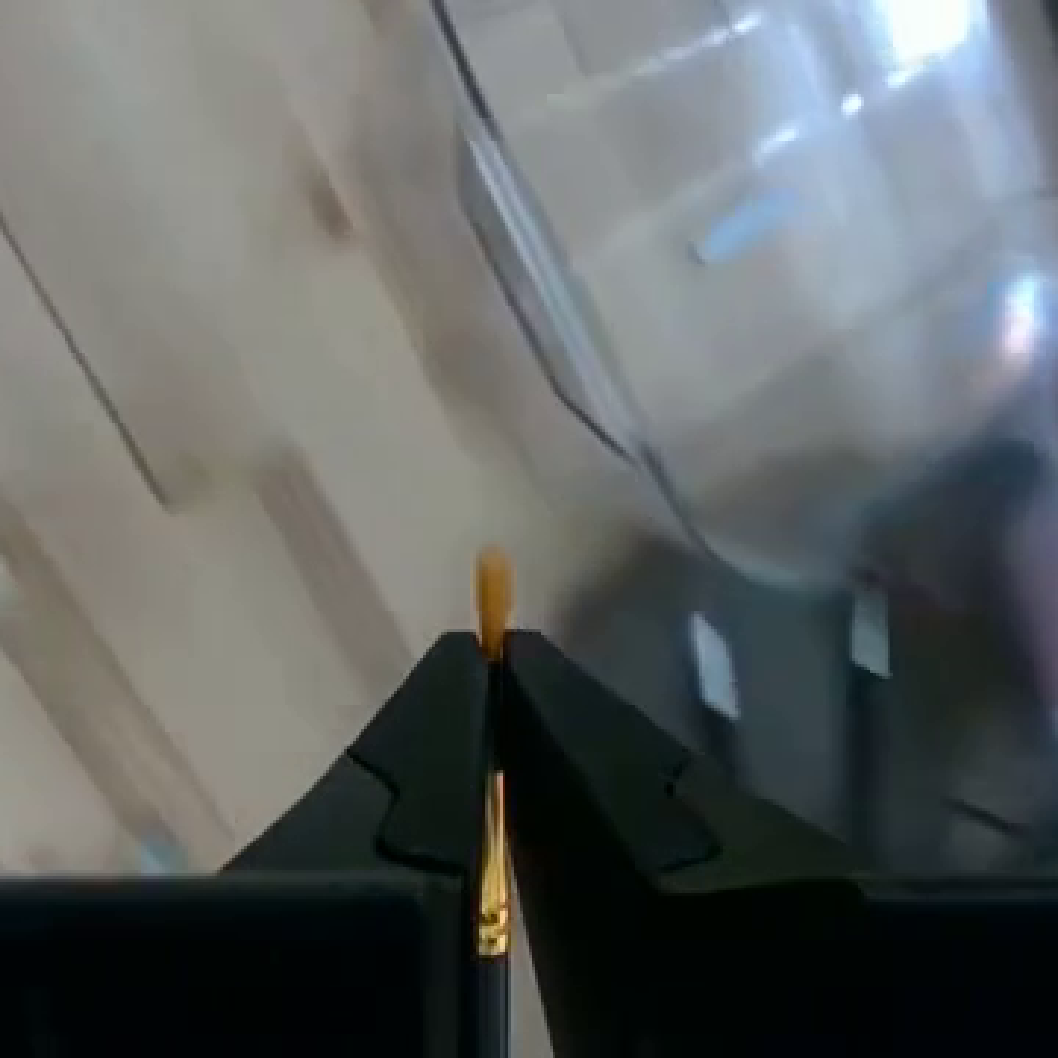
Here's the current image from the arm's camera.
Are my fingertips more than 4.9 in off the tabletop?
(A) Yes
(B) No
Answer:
A
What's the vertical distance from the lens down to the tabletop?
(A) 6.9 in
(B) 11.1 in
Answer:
B
